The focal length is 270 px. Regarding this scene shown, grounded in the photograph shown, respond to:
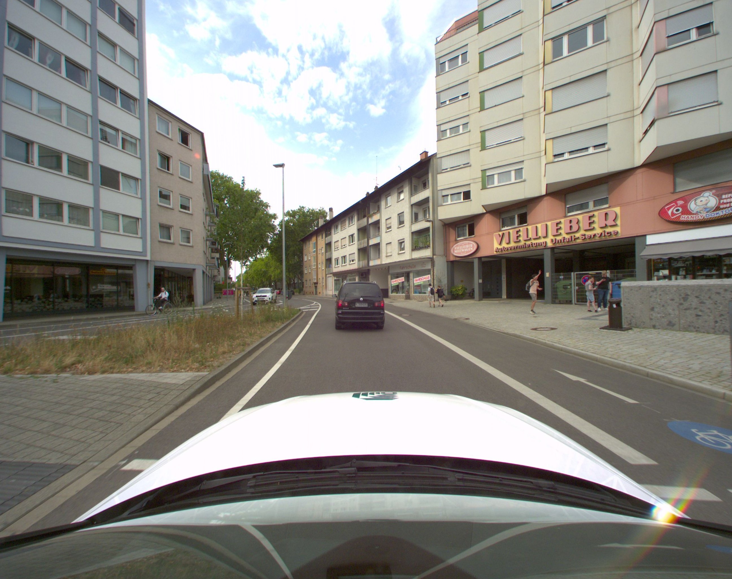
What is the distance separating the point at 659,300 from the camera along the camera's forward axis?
7959mm

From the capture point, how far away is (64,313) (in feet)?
52.3

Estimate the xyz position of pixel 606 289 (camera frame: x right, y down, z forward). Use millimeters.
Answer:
(11128, 88, 12954)

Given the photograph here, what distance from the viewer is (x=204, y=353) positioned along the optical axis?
5.37m

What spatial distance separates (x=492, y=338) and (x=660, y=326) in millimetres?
4680

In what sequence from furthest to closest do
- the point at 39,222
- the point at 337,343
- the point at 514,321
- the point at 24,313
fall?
the point at 24,313 > the point at 39,222 > the point at 514,321 > the point at 337,343

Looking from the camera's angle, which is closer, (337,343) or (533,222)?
(337,343)

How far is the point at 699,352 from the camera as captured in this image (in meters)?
5.73

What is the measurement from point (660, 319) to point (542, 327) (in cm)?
293

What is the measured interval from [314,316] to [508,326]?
337 inches

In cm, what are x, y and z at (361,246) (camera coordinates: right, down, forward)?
(-130, -556, 3769)

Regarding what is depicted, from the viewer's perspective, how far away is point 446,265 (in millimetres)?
25261

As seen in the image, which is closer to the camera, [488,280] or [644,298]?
[644,298]

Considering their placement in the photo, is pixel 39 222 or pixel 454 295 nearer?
pixel 39 222

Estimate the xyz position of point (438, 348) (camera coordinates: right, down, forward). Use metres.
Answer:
(1.65, 1.46, 6.70)

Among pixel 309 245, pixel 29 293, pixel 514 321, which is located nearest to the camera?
pixel 514 321

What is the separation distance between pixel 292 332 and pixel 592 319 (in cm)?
1136

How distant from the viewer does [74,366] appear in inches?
193

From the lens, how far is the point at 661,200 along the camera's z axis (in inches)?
506

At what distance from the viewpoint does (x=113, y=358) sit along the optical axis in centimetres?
505

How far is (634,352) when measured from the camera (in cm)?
596

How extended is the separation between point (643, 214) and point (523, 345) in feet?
39.9

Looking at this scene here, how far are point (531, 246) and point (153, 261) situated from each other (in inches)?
1075
